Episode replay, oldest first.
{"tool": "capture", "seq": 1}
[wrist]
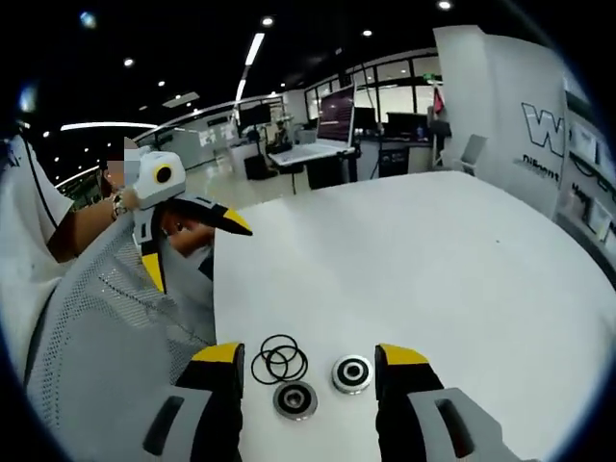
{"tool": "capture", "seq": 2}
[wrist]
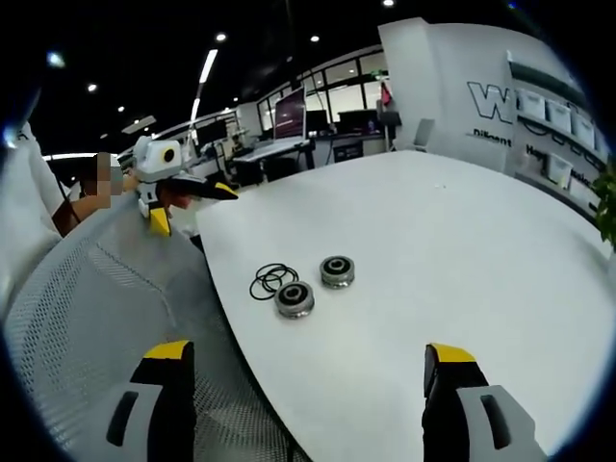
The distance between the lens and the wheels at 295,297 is 7.9 inches.
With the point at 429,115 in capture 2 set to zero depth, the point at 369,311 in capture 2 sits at -50.8 inches.
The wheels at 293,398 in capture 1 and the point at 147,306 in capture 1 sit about 8.4 inches from each other.
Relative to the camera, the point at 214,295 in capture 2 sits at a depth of 10.3 inches.
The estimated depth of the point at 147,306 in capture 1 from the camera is 7.7 inches.
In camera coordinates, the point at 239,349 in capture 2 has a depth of 7.3 inches.
